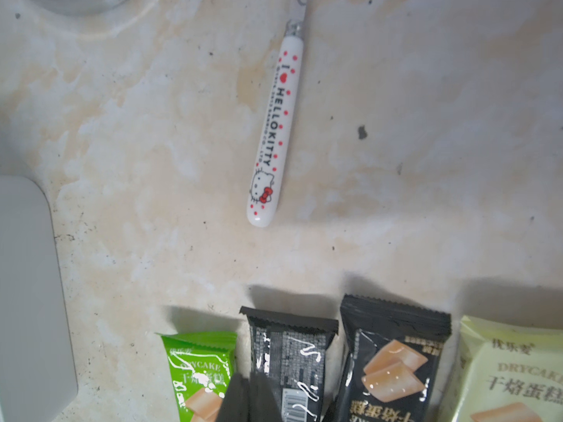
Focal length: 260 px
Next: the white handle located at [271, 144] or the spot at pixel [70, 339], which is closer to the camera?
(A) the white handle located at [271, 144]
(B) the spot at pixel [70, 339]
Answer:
(A) the white handle located at [271, 144]
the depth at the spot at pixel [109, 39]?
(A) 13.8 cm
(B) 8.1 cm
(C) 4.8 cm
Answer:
(A) 13.8 cm
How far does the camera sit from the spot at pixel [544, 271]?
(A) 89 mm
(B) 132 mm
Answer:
(B) 132 mm
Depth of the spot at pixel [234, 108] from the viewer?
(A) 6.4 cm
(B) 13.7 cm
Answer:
(B) 13.7 cm
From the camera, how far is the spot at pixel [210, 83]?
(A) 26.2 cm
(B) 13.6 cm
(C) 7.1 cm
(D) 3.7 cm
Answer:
(B) 13.6 cm
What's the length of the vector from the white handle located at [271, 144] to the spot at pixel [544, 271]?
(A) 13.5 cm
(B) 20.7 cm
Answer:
(A) 13.5 cm
